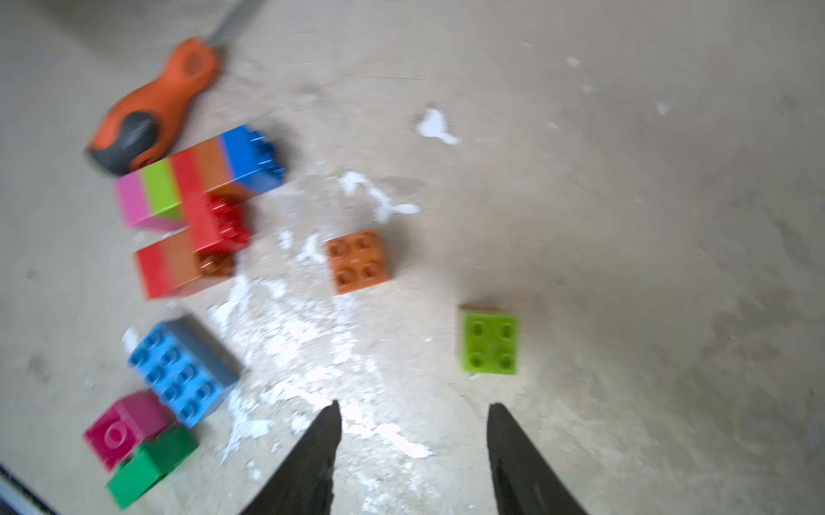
If the orange lego cube seen at <356, 256> were nudged slightly to the left from the camera's view, would the orange lego cube seen at <356, 256> and the pink brick seen at <135, 419> end up closer together or further apart?
(a) closer together
(b) further apart
(a) closer together
After spinning the image a half circle, would the pink brick seen at <135, 419> lie left or right of centre?
(a) left
(b) right
(b) right
Turn the picture a quarter turn clockwise: would the orange lego cube seen at <356, 256> be above or below the lime brick seen at <491, 329>?
(a) below
(b) above
(b) above
